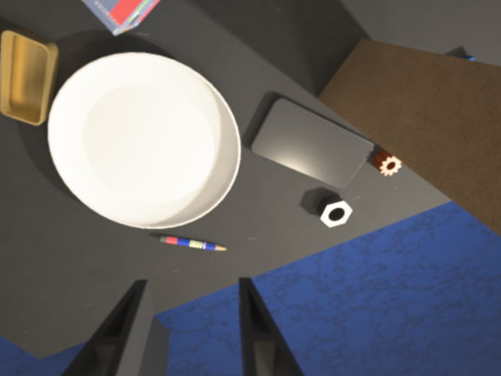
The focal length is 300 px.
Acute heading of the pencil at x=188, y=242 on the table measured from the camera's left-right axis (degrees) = 20
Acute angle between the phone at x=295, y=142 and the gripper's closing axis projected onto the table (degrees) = 26
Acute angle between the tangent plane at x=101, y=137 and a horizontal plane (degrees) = 0
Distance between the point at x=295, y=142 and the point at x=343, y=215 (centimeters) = 13.4
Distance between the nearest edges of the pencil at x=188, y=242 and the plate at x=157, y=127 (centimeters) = 2.6
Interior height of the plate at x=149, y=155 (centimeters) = 1.6
